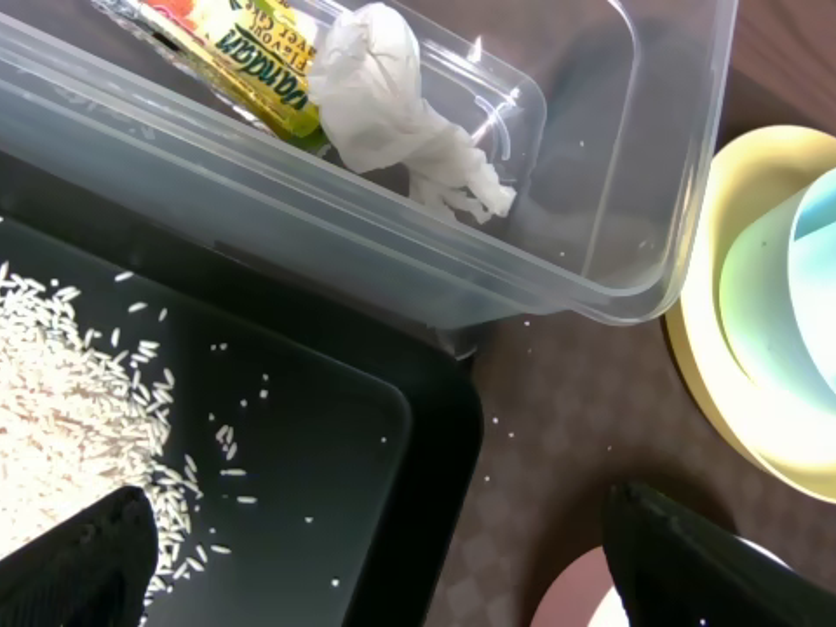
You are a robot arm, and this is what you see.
you're the gripper. is the black tray at (319, 434) less than 10 inches from your fingertips?

Yes

